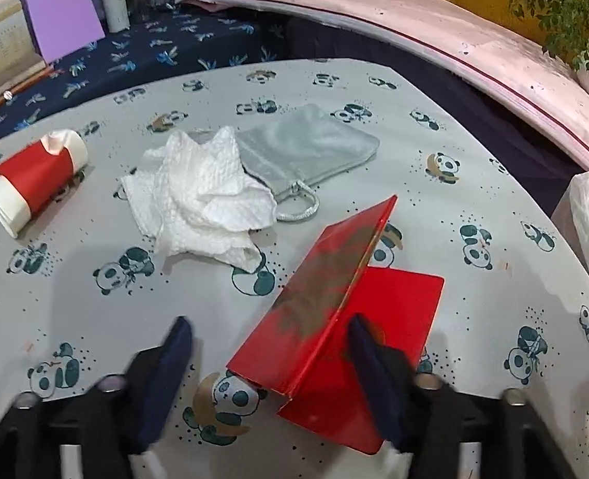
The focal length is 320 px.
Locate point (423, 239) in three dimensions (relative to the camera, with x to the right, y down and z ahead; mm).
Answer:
(76, 0, 179)

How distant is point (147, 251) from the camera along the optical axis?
16.6 cm

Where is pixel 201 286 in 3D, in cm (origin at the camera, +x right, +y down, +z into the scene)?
(-4.7, 2.4, 15.5)

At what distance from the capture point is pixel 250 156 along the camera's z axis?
200mm

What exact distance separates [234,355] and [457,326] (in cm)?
11.1

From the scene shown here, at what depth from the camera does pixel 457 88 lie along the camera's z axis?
0.442 metres

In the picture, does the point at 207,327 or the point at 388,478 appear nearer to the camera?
the point at 388,478

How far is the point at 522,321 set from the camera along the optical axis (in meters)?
0.146

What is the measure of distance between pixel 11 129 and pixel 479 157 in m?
0.591

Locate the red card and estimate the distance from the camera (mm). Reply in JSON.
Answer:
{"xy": [334, 309], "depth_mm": 101}

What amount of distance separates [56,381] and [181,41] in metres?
0.591

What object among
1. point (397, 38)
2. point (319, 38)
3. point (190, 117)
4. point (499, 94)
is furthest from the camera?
point (319, 38)

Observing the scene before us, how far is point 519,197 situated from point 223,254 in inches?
9.15

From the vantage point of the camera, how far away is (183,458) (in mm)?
103

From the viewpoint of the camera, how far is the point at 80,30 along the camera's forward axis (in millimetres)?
497

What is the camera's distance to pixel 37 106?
34.7 centimetres

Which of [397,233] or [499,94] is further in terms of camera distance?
[499,94]

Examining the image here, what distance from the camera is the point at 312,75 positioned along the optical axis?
0.311m
